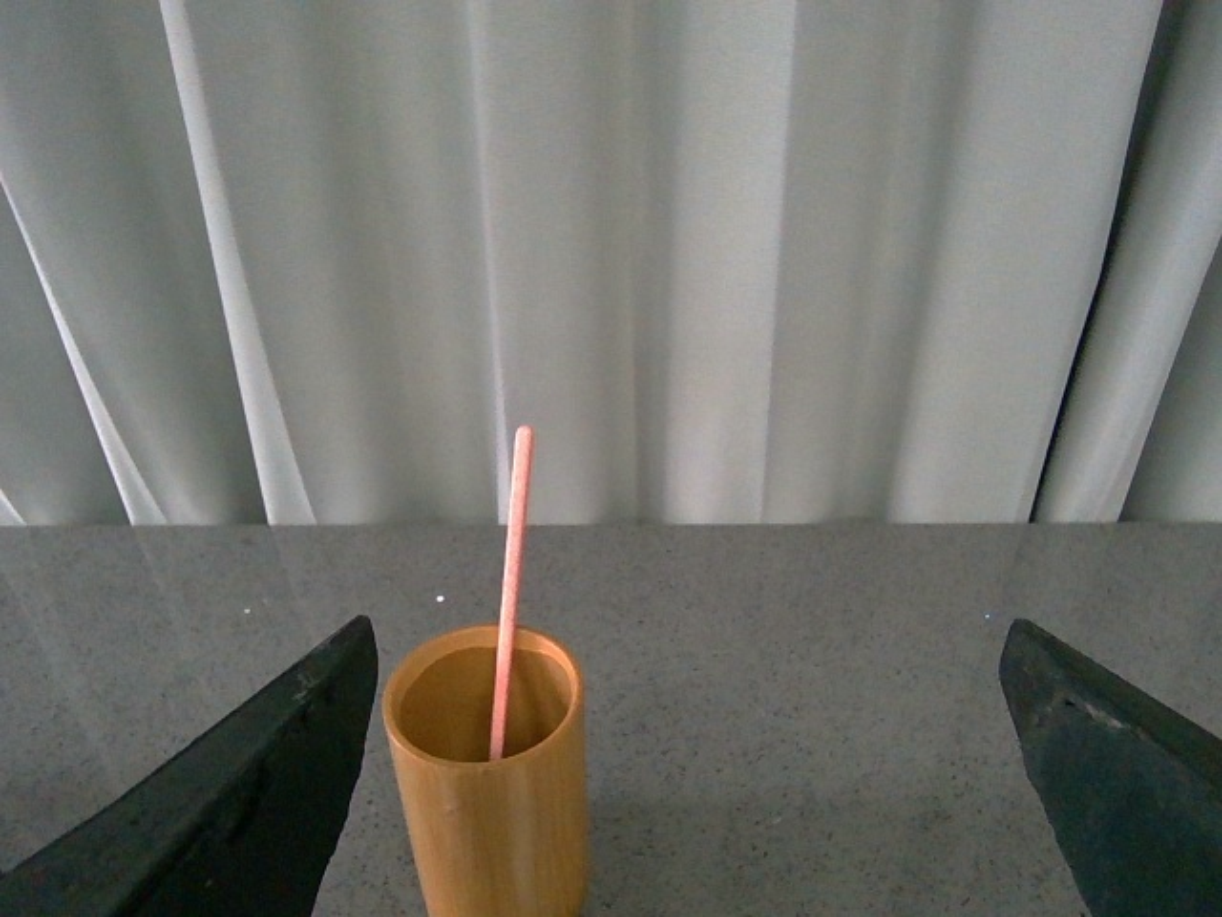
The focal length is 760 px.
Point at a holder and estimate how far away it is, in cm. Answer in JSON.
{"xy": [485, 772], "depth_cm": 27.1}
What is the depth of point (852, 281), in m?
0.55
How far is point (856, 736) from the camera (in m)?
0.44
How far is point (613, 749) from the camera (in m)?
0.44
